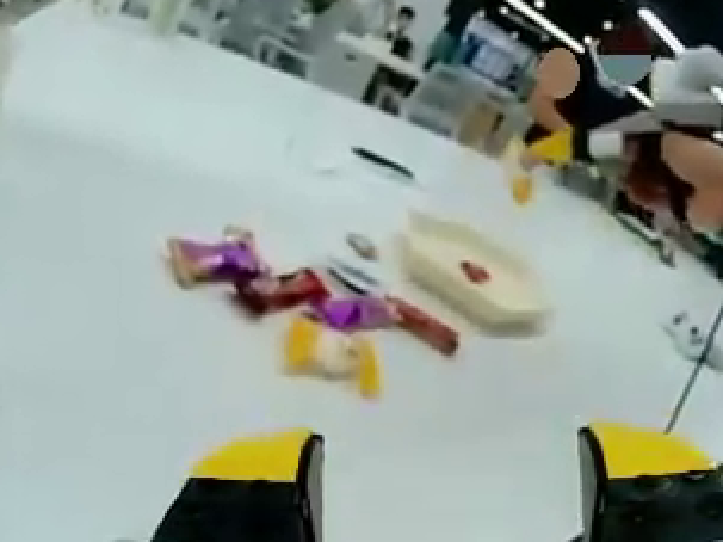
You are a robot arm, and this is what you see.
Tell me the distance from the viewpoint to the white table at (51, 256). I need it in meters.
0.311 m
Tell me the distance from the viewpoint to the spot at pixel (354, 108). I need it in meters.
1.203 m
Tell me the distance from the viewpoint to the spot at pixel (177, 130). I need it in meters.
0.593 m
